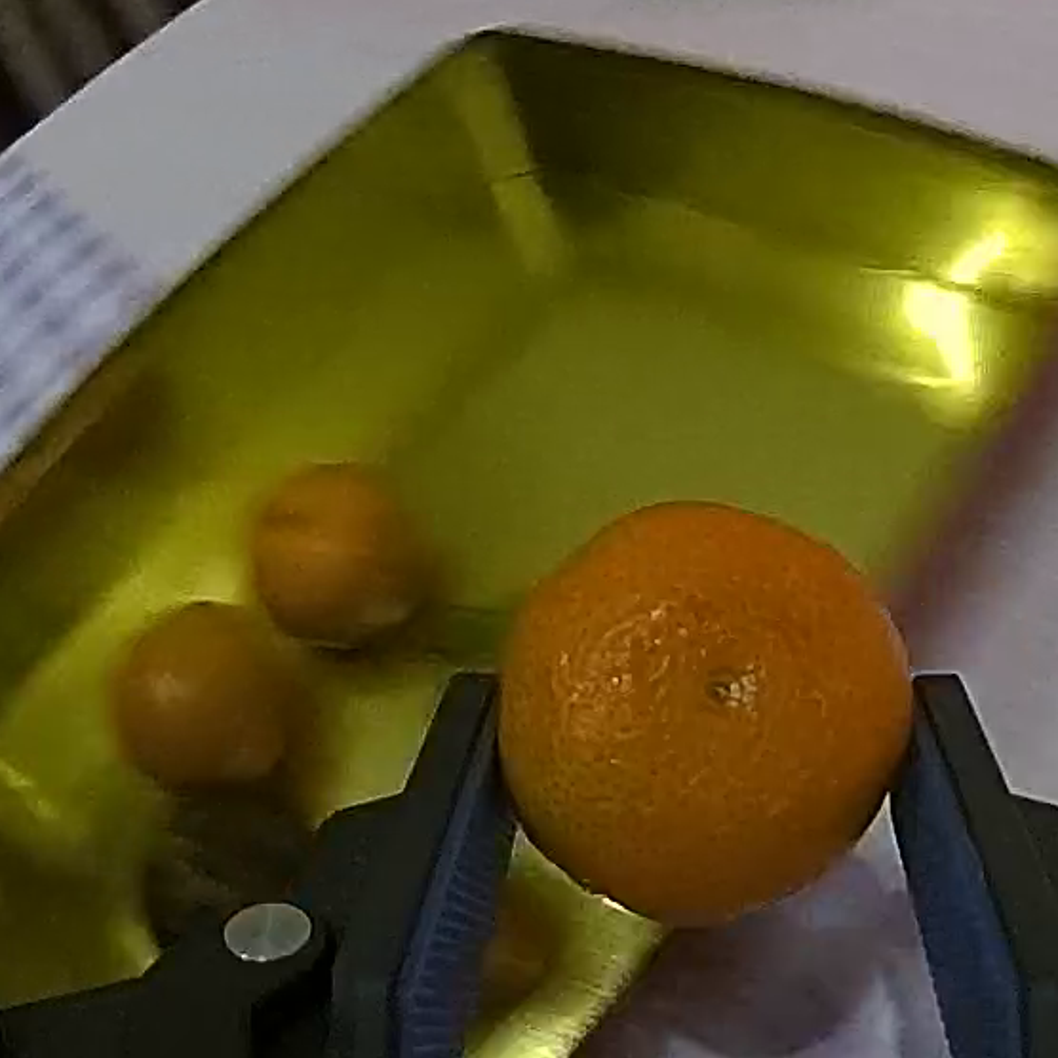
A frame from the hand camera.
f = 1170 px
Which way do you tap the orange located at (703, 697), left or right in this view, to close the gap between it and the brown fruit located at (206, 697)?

left

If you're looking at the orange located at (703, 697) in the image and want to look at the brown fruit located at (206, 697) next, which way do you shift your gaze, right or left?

left

